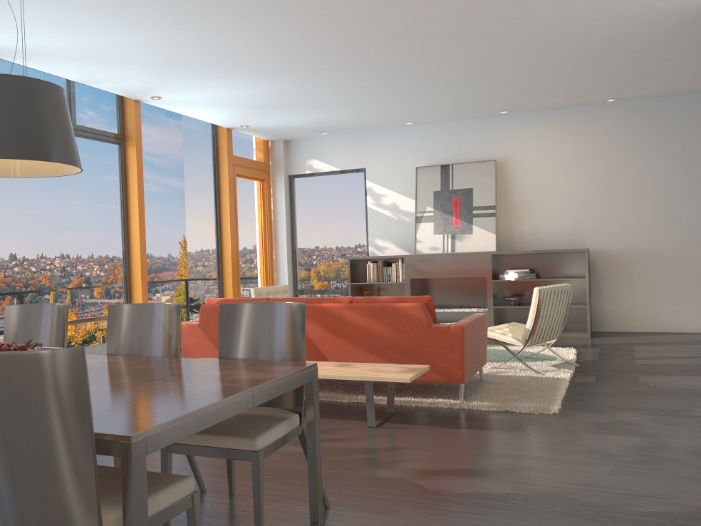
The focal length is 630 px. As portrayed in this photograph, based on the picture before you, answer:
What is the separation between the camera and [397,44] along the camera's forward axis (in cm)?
593

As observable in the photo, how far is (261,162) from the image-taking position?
33.9 feet

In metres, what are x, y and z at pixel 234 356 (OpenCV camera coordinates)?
(-0.57, 0.46, 3.08)

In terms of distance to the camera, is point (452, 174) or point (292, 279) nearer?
point (452, 174)

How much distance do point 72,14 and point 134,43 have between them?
734mm

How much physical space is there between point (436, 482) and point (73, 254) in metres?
5.17

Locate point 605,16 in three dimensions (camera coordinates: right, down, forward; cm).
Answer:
(218, -211, 540)

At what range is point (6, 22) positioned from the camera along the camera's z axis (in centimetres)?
505

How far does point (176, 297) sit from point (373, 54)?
4.26 meters

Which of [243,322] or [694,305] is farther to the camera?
[694,305]

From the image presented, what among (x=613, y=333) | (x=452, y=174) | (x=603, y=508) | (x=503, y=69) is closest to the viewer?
(x=603, y=508)

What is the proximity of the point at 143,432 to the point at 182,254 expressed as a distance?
7.10 m

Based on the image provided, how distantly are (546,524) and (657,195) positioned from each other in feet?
22.8

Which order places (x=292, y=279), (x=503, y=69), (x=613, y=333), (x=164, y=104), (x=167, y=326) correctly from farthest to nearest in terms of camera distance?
(x=292, y=279), (x=613, y=333), (x=164, y=104), (x=503, y=69), (x=167, y=326)

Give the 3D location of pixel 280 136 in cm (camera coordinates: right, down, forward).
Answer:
(-113, -204, 1018)

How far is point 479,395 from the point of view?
197 inches

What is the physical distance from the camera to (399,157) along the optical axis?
985cm

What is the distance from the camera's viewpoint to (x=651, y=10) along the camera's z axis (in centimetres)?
531

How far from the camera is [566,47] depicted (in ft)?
20.3

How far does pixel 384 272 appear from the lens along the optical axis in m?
9.42

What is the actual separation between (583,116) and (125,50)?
611 cm

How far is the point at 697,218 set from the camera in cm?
830
